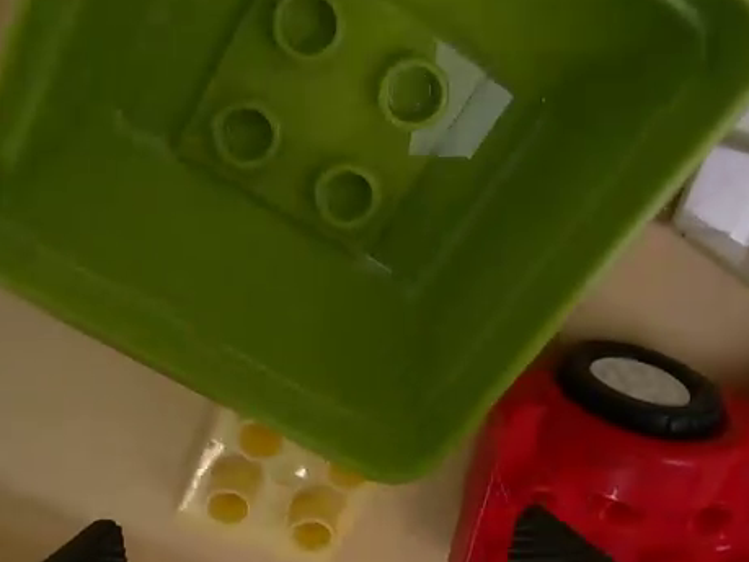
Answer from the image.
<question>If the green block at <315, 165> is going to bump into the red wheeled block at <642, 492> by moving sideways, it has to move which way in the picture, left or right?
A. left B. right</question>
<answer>B.</answer>
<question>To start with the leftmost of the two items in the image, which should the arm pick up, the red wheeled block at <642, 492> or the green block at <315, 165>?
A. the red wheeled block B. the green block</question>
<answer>B.</answer>
